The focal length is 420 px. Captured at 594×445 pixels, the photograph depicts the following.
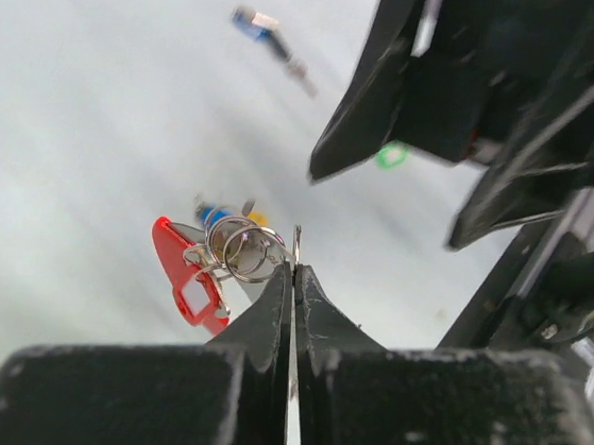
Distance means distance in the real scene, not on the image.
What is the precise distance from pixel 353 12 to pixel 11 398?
0.68 m

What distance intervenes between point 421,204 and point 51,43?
0.42 metres

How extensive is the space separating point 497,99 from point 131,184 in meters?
0.29

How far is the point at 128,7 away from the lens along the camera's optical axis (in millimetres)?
449

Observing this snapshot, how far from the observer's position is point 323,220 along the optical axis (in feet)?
1.40

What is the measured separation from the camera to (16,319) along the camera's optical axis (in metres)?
0.29

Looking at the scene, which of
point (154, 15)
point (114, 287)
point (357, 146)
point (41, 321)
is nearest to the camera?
point (357, 146)

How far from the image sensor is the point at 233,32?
0.50 meters

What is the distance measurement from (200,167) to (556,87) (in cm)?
30.9

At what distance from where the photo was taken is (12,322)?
28.4 cm

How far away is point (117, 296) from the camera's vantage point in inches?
12.51

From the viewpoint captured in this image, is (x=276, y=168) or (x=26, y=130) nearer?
(x=26, y=130)

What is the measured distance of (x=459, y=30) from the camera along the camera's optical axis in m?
0.20

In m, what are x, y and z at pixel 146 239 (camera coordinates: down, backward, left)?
(0.014, -0.346, 0.126)

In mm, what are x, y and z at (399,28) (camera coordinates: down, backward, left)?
(-88, -188, -46)

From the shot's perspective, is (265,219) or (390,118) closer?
(390,118)

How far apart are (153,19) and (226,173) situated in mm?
204

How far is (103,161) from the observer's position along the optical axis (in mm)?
362

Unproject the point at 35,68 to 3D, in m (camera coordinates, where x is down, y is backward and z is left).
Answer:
(-0.140, -0.375, 0.237)

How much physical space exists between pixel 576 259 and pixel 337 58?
38.9cm

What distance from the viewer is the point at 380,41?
0.19m

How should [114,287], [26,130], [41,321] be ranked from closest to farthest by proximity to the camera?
[41,321], [114,287], [26,130]

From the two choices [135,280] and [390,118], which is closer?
[390,118]
